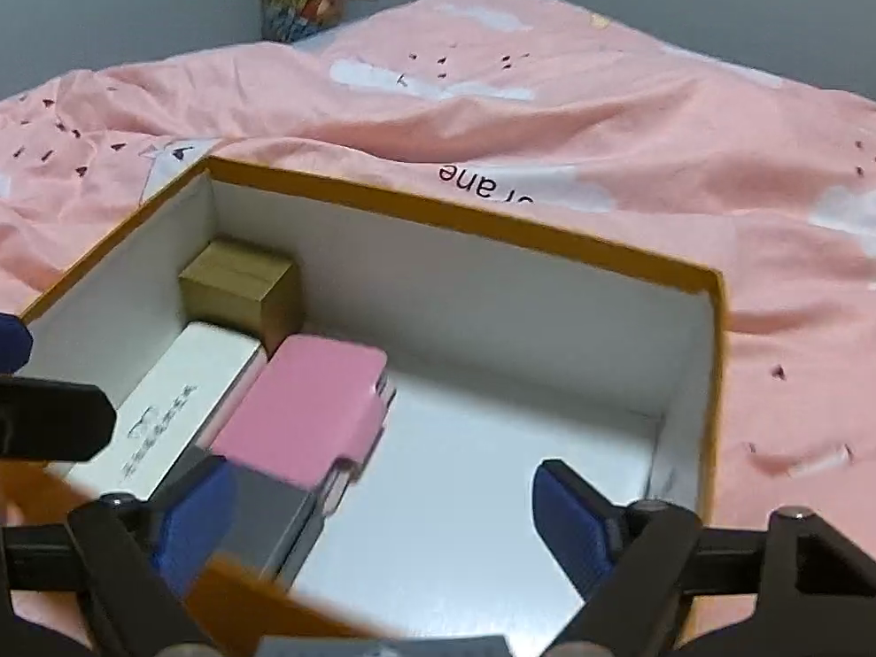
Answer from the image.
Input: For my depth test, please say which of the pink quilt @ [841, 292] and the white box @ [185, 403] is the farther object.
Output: pink quilt
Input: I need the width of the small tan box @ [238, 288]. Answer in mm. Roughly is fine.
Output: 53
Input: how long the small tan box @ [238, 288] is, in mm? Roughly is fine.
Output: 80
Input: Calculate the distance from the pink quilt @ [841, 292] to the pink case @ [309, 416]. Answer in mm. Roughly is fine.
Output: 407
